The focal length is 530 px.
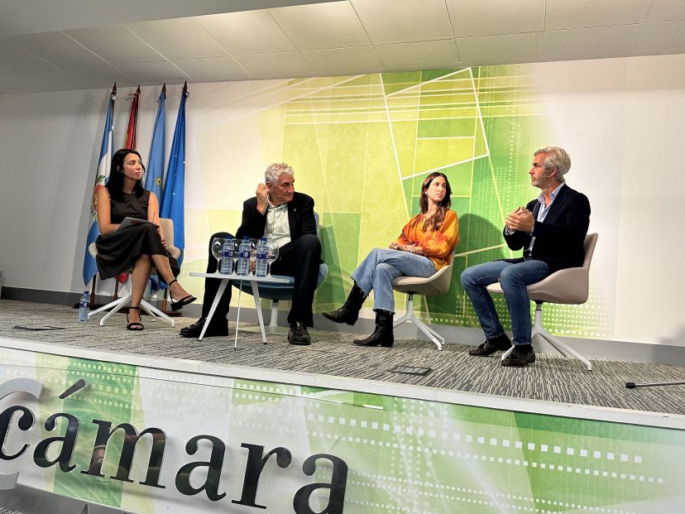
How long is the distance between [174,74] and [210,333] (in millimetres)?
3036

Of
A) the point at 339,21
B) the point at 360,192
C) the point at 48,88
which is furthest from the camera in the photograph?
the point at 48,88

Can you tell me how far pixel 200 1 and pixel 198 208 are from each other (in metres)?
2.25

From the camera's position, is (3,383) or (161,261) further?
(161,261)

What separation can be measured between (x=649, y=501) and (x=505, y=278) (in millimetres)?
1493

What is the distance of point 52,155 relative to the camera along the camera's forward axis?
590 cm

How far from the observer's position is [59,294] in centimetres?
571

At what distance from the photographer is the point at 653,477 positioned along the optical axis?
63.1 inches

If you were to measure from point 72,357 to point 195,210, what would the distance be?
3067 mm

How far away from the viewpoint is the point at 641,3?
339 cm

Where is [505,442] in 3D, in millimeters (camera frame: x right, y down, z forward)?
(537, 608, 1732)

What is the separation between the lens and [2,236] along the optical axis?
606cm

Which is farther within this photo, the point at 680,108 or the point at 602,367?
the point at 680,108

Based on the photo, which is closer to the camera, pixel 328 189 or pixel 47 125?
pixel 328 189

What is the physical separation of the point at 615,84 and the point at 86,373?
419 cm

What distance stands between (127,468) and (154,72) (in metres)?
4.26

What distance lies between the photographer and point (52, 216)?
5837 millimetres

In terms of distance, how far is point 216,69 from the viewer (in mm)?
5014

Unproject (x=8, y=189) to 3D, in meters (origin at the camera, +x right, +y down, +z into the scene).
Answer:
(-3.79, -0.77, 6.09)

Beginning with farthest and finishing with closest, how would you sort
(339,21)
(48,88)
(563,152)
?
(48,88) → (339,21) → (563,152)

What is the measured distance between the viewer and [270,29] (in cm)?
414

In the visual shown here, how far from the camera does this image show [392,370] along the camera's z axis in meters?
2.39

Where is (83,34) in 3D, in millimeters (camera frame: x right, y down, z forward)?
(-2175, -1873, 4503)
